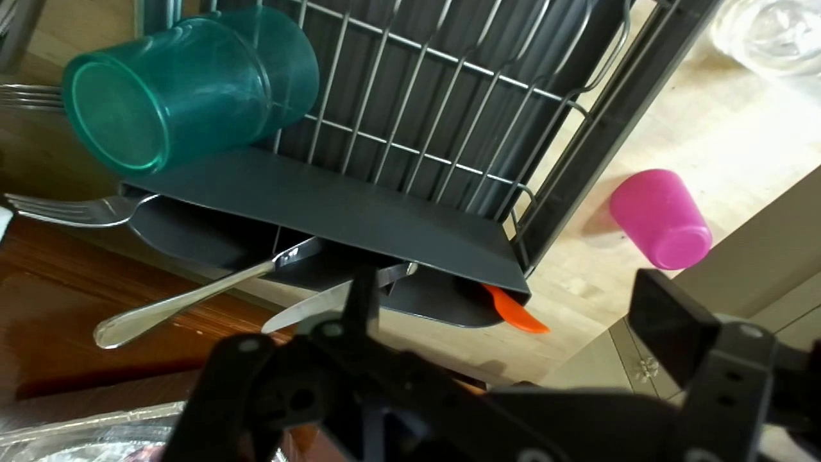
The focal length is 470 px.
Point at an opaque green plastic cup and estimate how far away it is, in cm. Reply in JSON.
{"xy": [183, 94], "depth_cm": 24.7}
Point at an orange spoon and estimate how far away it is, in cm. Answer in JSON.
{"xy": [511, 312], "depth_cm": 36.6}
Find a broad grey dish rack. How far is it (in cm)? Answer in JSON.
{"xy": [394, 175], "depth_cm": 42.7}
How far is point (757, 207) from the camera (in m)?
0.507
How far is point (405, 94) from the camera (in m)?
0.381
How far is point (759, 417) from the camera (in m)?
0.081
